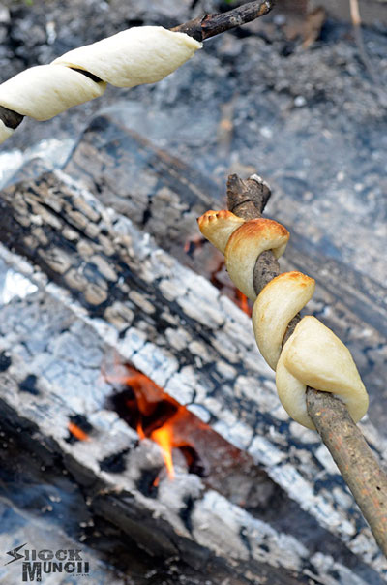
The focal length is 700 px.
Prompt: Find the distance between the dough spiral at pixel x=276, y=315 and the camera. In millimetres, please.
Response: about 421 millimeters

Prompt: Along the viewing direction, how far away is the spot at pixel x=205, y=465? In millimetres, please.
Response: about 590 millimeters

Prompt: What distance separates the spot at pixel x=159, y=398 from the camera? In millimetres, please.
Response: about 601 millimeters

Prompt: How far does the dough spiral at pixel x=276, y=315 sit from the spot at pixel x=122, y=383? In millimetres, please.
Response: about 220 millimeters

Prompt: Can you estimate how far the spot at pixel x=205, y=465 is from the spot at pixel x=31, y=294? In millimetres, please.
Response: about 210 millimeters

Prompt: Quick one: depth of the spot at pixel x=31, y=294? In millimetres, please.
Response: about 609 millimeters

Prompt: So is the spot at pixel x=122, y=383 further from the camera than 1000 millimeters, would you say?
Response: no

